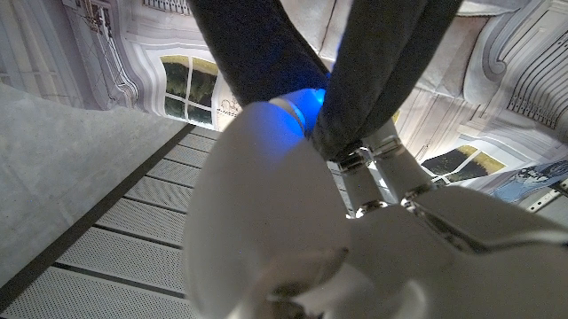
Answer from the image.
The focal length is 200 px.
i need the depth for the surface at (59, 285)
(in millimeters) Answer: The depth is 836 mm.
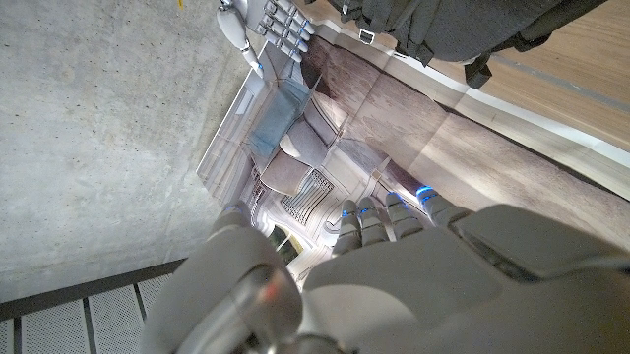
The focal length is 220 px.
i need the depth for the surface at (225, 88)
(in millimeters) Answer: The depth is 1018 mm.
